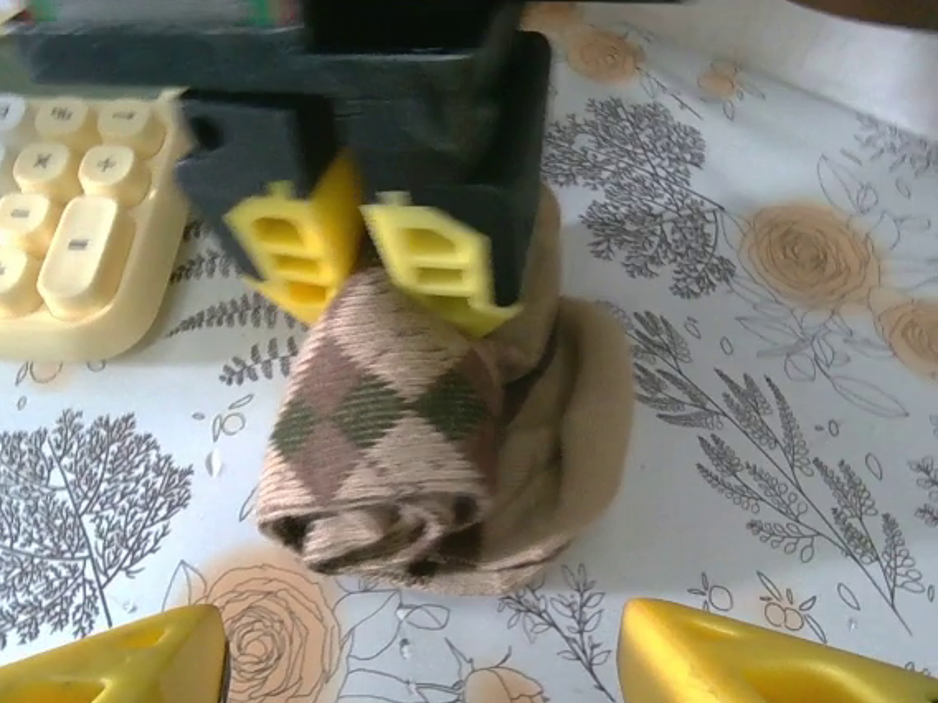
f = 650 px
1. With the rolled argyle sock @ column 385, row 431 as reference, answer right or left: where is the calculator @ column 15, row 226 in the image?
Left
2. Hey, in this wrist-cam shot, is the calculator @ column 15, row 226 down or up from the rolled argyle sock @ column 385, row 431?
Up
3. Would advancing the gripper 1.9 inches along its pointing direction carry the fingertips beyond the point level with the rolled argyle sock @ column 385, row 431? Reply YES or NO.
YES
